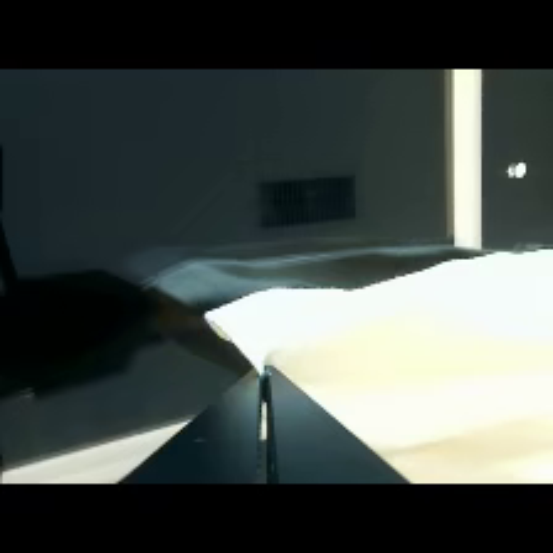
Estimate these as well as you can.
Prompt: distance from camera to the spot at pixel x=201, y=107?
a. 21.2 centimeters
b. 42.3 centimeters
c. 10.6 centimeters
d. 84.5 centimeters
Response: a

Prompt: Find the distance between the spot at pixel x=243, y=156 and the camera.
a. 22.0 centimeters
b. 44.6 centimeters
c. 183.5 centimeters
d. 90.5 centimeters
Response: a

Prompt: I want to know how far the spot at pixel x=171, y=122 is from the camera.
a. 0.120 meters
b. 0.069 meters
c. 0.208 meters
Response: c

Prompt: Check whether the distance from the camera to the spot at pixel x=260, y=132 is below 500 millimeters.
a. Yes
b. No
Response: a

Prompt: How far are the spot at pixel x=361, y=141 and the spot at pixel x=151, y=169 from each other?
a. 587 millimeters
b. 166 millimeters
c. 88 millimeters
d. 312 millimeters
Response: c

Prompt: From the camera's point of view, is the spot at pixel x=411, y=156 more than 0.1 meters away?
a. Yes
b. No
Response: a

